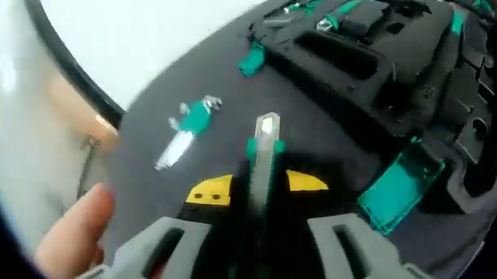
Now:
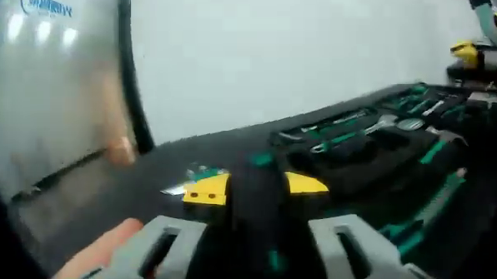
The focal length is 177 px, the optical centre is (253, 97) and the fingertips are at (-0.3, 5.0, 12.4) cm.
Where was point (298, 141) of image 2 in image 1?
[288, 24]
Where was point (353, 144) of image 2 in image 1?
[367, 11]
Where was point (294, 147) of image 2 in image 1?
[292, 30]
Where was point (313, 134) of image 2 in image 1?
[303, 11]
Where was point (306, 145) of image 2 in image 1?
[305, 24]
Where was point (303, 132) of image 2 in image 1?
[288, 12]
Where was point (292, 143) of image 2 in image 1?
[281, 28]
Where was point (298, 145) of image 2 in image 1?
[292, 27]
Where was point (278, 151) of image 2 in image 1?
[269, 42]
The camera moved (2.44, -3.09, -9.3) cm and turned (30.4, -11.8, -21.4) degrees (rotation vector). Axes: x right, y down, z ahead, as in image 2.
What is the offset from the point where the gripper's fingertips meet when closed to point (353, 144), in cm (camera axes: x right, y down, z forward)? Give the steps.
Same point in image 1: (367, 11)
Lens distortion: too large to triangulate
Depth ≈ 24.0 cm
Right of the camera ≈ 15.7 cm
Down from the camera ≈ 7.4 cm
Offset = (right, down, depth) − fingertips = (15.7, 7.4, 24.0) − (-0.3, 5.0, 12.4) = (16.0, 2.4, 11.6) cm
Between the fingers? no
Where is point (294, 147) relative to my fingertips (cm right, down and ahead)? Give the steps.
Same point in image 1: (292, 30)
Lens distortion: small
Without the rotation = (292, 30) rotated by (-30.4, 11.8, 21.4) degrees = (336, 151)
Parallax in x = 336 − 294 = 42 px
Pixels from centre = 336 − 253 = 83 px
Depth = (focal length × move right − pixels from centre × move ahead) / parallax = (177 × 2.44 − 83 × (-9.3)) / 42 = (431.88 − (-771.9)) / 42 = 1203.78 / 42 = 28.7 cm
Right of the camera ≈ 7.0 cm
Down from the camera ≈ 8.5 cm
Offset = (right, down, depth) − fingertips = (7.0, 8.5, 28.7) − (-0.3, 5.0, 12.4) = (7.3, 3.5, 16.3) cm
Between the fingers? no
